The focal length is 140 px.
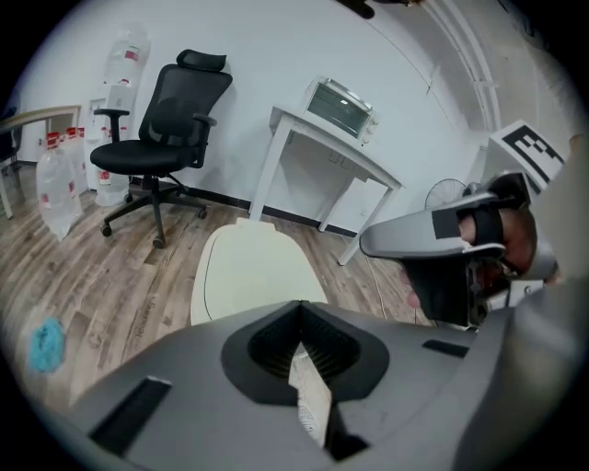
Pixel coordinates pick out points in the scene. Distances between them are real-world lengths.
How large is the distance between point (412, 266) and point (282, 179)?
1.14 metres

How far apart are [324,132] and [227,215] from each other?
33.97 inches

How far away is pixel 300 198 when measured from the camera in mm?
1240

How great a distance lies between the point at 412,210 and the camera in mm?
1651

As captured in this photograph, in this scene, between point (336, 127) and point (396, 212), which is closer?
point (336, 127)

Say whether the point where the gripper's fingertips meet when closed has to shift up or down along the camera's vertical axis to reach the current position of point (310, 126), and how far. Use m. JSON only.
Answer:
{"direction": "up", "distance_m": 0.488}

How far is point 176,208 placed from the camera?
2.609 feet

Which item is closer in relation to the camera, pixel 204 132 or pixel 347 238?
pixel 204 132

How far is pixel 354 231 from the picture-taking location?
1637 millimetres

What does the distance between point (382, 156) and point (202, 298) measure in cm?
161.2

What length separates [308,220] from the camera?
54.86 inches

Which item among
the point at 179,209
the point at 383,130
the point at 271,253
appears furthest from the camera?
the point at 383,130

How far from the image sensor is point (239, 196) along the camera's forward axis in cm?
110.3

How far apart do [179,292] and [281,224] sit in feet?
2.95

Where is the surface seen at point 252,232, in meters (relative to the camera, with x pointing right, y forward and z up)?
(-0.102, 0.312, 0.004)

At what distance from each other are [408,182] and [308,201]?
1283 millimetres

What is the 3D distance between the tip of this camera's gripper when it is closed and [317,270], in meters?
0.83

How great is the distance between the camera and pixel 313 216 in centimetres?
138.3

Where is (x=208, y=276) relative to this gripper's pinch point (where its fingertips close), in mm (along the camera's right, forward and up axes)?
(-135, 65, -8)

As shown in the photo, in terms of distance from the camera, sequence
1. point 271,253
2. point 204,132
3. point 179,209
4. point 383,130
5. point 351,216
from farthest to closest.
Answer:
point 351,216 > point 383,130 > point 179,209 > point 204,132 > point 271,253

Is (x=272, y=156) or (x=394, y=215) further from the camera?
(x=394, y=215)

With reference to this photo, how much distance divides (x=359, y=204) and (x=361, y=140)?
2.866 feet

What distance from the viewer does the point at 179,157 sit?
0.42 metres

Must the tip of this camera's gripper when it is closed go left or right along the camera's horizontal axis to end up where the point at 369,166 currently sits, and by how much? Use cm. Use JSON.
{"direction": "right", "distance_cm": 36.6}

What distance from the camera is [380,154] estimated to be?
111.1 cm

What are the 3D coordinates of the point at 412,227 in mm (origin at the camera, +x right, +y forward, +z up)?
(78, 78, 4)

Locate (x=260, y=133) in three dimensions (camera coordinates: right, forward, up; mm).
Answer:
(-262, 866, 734)
